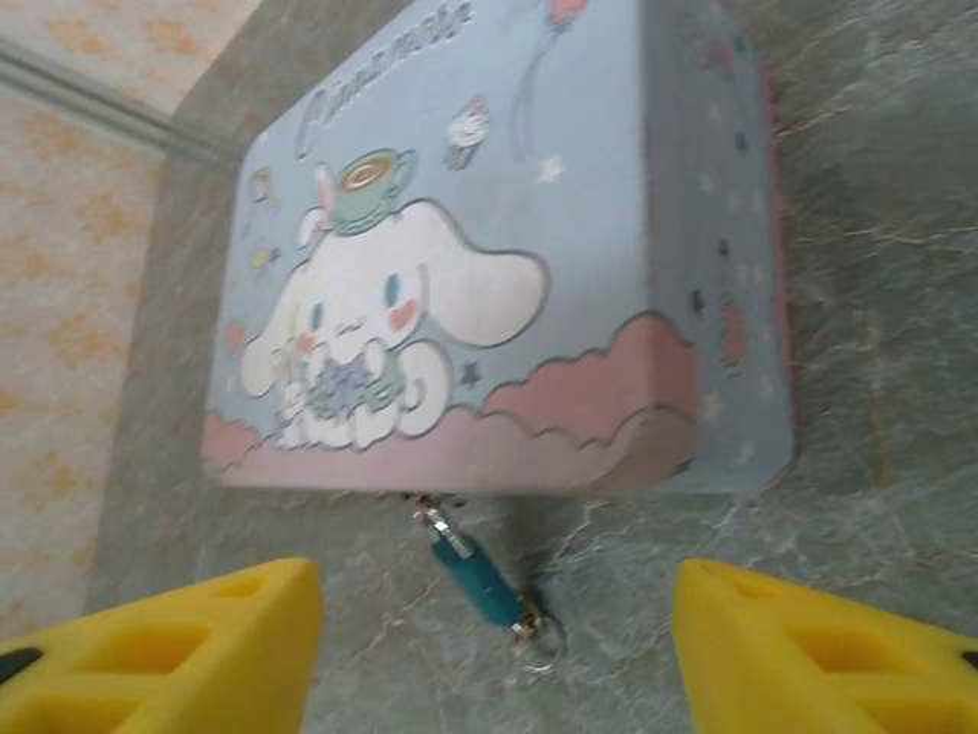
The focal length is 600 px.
Q: What's the distance from my viewpoint to the teal keychain at pixel (479, 578)?
A: about 165 mm
Q: Where does the teal keychain at pixel (479, 578) sit laterally compared with the fingertips?
A: 5 mm to the left
